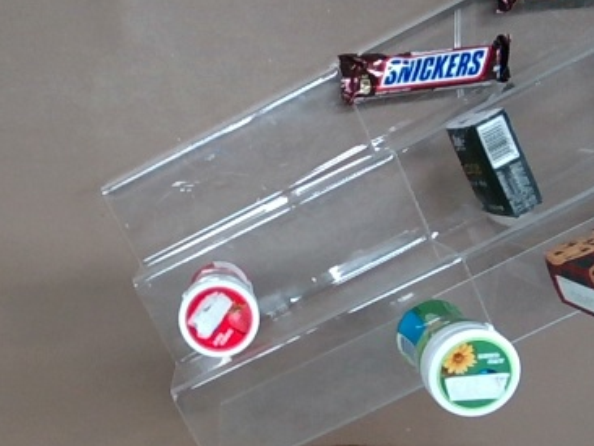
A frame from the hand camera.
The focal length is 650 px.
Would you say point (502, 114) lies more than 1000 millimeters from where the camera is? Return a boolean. false
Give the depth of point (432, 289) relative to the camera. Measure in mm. 574 millimeters
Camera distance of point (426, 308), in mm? 407 millimeters
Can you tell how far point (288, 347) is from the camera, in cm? 58.3 centimeters
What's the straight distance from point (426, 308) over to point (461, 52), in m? 0.227 meters
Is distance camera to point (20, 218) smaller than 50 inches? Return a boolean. true
